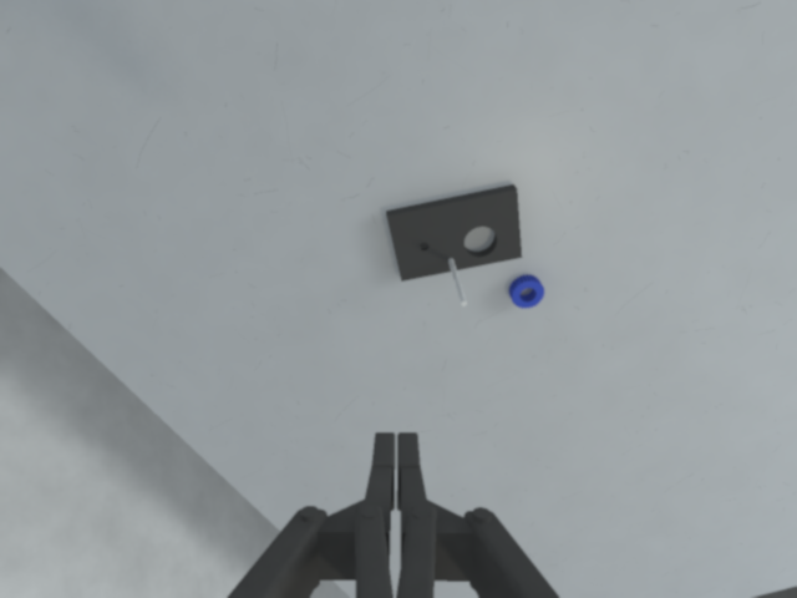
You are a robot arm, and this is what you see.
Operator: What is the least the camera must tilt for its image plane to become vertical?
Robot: ~58 deg
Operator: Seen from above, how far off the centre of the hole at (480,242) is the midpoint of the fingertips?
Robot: ~3 inches
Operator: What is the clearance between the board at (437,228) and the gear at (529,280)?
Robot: ~1 inch
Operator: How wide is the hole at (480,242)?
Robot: ~1 inch
